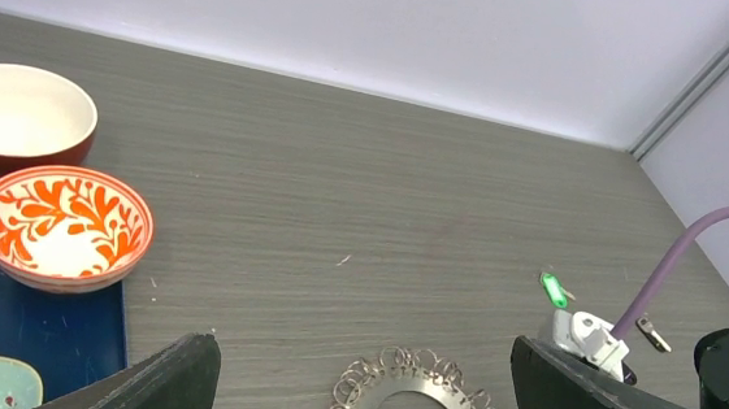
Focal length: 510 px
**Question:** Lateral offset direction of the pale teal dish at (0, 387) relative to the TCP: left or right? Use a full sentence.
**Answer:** In the photo, the pale teal dish at (0, 387) is found to the left of the gripper.

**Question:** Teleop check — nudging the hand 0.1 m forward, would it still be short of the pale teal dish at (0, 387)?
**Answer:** No.

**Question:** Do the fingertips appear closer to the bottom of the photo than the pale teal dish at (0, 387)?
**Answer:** No.

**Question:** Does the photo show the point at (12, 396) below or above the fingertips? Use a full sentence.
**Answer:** The point at (12, 396) appears below the fingertips in the photo.

